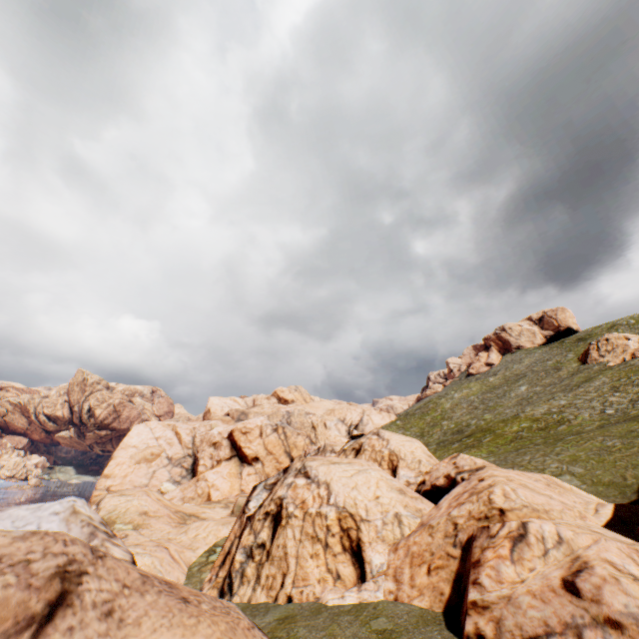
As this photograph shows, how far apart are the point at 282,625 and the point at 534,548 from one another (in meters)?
9.11

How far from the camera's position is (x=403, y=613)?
1056cm

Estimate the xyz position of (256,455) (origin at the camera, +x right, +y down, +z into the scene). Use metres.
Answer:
(-13.05, 28.05, 65.75)

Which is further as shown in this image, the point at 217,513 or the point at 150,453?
the point at 150,453

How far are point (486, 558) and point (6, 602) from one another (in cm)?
1125

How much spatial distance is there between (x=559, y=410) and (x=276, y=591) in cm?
4692

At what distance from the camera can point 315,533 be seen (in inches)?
601

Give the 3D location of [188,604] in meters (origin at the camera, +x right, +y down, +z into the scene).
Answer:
(-3.02, 6.55, 7.34)

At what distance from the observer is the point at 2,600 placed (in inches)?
206

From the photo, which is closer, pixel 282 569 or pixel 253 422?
pixel 282 569

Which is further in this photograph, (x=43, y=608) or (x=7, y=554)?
(x=7, y=554)

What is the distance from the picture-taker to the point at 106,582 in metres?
6.65

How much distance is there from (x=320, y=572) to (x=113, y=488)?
69491mm

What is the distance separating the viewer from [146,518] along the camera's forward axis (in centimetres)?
2950

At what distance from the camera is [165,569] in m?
18.5

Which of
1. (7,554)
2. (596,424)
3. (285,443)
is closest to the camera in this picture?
(7,554)

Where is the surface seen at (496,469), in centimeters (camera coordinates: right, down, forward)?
(946, 802, 1705)

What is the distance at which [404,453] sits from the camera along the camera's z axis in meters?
29.6

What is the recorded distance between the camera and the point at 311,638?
33.7ft

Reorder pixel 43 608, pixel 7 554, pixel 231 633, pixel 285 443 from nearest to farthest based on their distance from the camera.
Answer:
pixel 43 608, pixel 7 554, pixel 231 633, pixel 285 443

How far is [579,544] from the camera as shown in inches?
337

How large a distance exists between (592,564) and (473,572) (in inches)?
126

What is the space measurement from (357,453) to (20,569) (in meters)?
29.6
